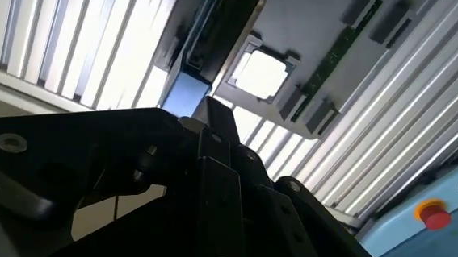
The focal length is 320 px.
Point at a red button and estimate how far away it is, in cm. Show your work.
Position in the image: (434, 215)
Edges: (429, 206), (442, 227)
Apparent size = sqrt((442 - 429)^2 + (227 - 206)^2) = 25 px
Actual size ≈ 2.8 cm
Depth = focal length * actual size / apparent size = 320 * 2.8 / 25 = 35.8 cm
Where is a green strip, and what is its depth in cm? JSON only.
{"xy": [350, 34], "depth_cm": 29.3}
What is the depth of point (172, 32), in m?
0.312
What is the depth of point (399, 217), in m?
0.401
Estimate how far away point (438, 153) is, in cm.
39.1
